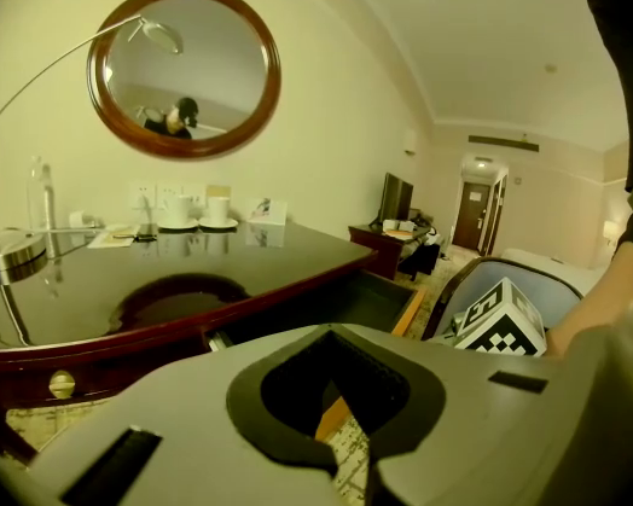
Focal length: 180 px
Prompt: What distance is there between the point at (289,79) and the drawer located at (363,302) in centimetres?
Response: 106.2 cm

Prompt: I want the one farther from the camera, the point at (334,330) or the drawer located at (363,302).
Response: the drawer located at (363,302)

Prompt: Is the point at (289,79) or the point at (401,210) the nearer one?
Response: the point at (289,79)

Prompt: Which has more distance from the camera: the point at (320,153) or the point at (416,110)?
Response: the point at (416,110)

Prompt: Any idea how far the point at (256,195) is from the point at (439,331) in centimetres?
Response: 104.3 cm

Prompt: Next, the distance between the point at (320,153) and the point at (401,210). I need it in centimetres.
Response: 114.1 cm

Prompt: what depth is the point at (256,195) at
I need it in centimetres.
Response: 81.0 cm

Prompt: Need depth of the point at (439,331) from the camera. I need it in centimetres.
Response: 70.1 cm

